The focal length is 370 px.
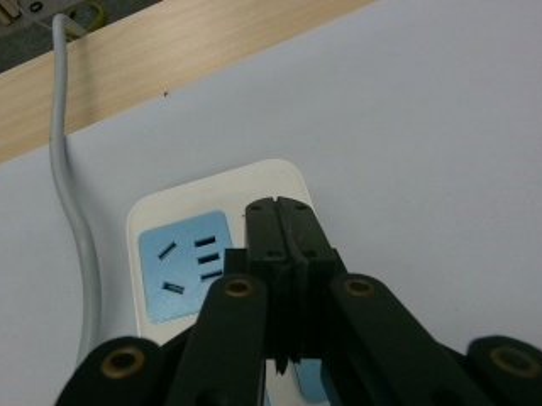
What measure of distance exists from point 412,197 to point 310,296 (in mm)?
98

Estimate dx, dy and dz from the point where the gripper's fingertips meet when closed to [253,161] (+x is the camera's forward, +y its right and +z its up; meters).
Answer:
(0.062, -0.010, 0.027)

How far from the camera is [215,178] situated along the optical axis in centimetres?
14.2

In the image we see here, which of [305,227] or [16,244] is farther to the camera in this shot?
[16,244]

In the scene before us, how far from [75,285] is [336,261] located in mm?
134

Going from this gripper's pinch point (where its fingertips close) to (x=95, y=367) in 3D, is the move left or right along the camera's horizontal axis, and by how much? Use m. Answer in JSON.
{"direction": "left", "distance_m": 0.028}

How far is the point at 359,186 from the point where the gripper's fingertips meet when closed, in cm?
6.5

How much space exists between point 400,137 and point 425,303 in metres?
0.074

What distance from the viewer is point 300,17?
0.224m

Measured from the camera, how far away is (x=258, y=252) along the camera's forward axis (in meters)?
0.083

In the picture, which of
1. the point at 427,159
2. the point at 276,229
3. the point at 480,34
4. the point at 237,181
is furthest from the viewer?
the point at 480,34

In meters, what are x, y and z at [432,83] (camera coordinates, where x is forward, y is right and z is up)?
(0.181, 0.077, 0.057)

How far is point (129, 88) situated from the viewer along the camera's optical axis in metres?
0.223

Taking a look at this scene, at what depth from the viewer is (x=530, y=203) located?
15.4cm

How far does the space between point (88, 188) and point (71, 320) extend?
0.065m

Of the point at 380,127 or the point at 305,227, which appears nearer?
the point at 305,227

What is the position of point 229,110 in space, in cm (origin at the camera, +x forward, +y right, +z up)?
(18.9, -2.2, 4.8)

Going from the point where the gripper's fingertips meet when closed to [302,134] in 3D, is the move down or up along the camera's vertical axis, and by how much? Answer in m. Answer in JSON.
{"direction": "up", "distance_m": 0.041}

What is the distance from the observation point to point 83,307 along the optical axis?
0.484ft

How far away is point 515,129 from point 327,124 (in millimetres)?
81

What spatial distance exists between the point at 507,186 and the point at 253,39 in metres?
0.156

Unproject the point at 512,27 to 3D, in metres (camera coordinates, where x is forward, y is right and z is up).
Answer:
(0.188, 0.118, 0.086)

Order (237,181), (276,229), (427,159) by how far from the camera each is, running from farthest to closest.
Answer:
1. (427,159)
2. (237,181)
3. (276,229)

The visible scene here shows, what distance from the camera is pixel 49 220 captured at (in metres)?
0.176

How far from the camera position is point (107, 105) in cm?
22.1

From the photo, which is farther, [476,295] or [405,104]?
[405,104]

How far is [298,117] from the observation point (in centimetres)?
18.3
